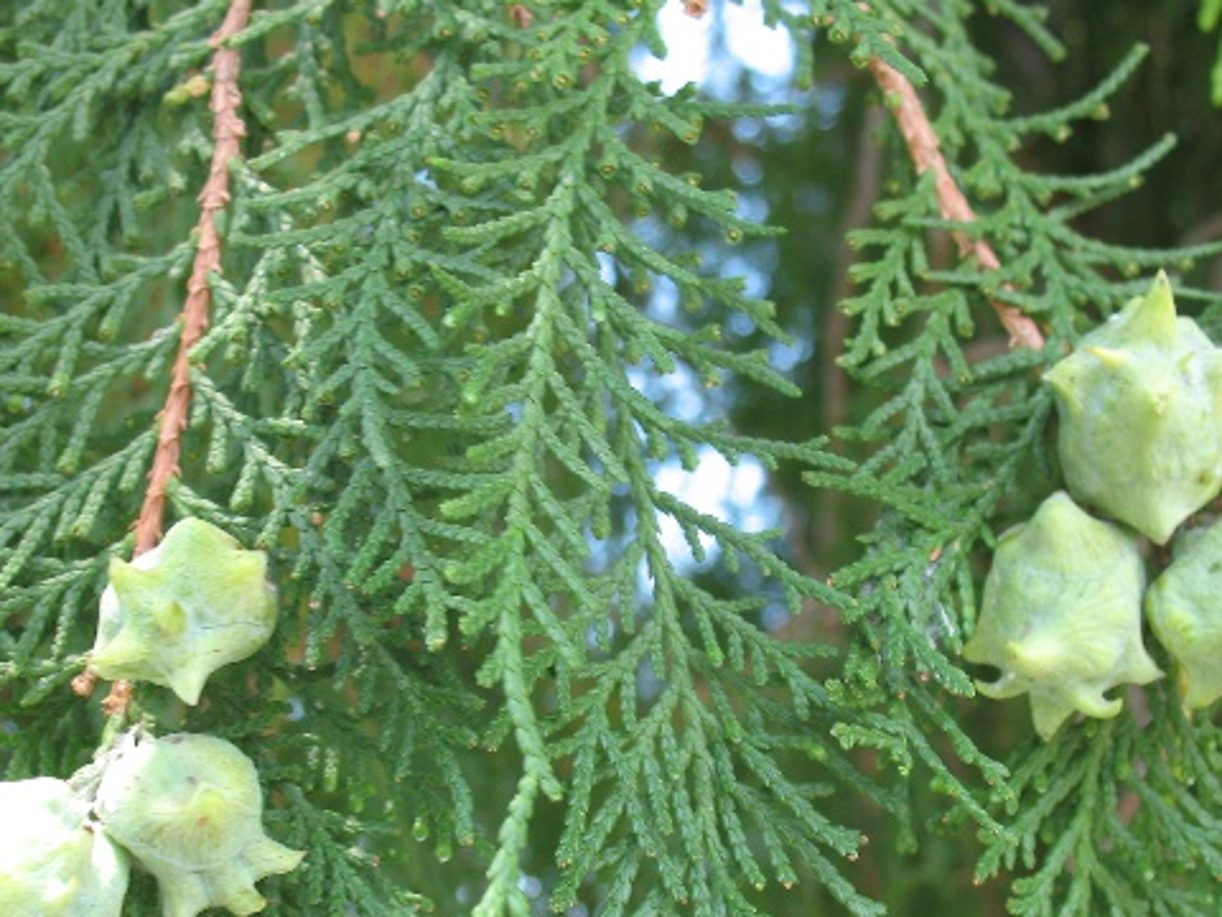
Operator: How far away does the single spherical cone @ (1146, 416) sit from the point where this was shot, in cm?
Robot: The single spherical cone @ (1146, 416) is at a depth of 20.2 cm.
